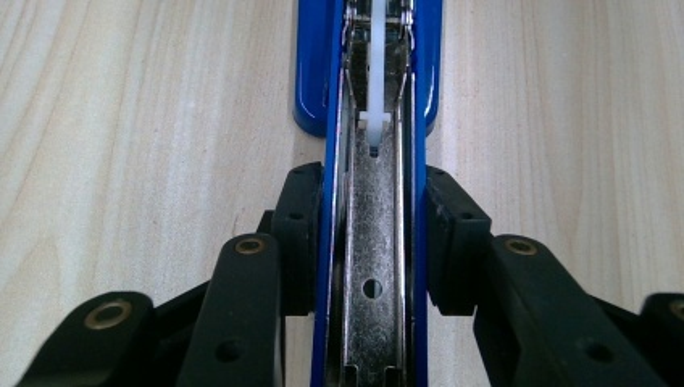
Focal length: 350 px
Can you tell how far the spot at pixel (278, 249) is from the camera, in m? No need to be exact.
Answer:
It's roughly 0.07 meters from the lens.
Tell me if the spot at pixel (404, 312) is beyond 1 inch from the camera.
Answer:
yep
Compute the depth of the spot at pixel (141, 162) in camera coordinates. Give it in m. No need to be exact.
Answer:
Roughly 0.12 meters.
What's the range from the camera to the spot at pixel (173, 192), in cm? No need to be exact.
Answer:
The depth is 12 centimeters.
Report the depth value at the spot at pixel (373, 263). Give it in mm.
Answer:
Approximately 80 millimeters.
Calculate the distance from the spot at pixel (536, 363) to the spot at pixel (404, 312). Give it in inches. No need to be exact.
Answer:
Roughly 1 inch in a straight line.
